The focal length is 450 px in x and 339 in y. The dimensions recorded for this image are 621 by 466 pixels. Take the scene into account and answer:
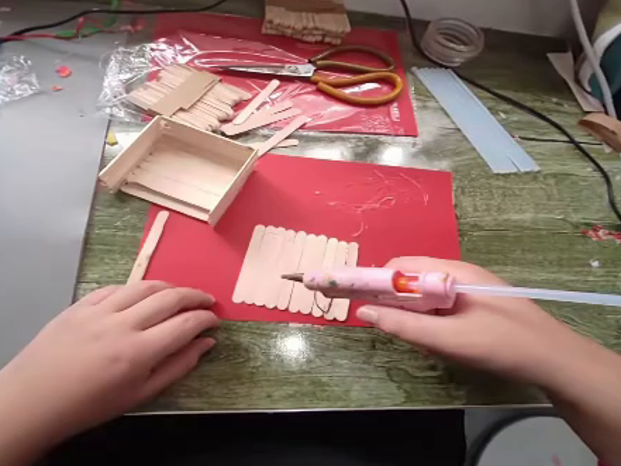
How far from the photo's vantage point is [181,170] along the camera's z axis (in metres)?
0.40

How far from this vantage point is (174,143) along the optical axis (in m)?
0.41

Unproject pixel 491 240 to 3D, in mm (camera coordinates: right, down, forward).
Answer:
(182, 7, 458)

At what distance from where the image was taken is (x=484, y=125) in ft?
1.68

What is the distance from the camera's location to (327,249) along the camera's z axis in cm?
41.6

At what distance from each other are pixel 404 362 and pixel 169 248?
0.780 ft

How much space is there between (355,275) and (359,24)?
45.4cm

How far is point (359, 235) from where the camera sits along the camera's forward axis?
42.6 cm

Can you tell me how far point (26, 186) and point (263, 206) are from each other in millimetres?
209

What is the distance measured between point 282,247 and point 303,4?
38.0 centimetres

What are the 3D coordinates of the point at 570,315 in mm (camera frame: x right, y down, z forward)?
(248, 101, 450)

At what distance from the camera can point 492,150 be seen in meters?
0.50

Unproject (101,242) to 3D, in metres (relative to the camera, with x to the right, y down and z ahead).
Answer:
(-0.180, 0.009, 0.382)

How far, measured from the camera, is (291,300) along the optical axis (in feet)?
1.29

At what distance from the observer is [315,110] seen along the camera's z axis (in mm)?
466

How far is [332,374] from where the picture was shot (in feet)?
1.26
